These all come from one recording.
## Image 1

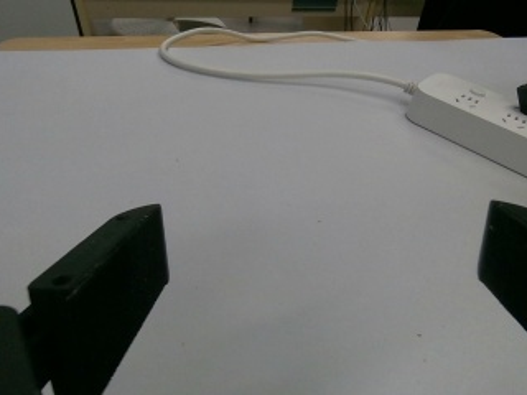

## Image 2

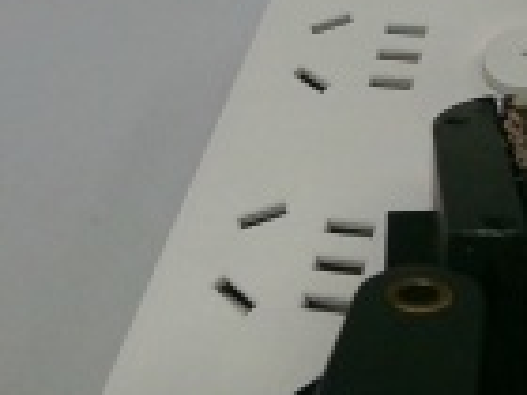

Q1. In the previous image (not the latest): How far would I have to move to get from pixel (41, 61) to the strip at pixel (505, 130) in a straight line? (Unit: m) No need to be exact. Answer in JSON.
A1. {"answer_m": 0.43}

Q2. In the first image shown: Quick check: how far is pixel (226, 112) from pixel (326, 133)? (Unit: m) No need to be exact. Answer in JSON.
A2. {"answer_m": 0.09}

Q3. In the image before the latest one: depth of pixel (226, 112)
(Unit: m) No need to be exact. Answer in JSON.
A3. {"answer_m": 0.32}

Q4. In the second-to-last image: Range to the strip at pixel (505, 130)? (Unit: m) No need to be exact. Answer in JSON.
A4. {"answer_m": 0.28}

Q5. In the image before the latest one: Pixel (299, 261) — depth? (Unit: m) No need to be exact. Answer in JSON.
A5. {"answer_m": 0.20}

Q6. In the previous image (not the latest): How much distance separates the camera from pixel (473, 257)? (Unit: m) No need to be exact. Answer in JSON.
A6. {"answer_m": 0.21}

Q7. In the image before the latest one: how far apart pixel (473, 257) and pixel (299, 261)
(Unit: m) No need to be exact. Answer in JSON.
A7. {"answer_m": 0.11}

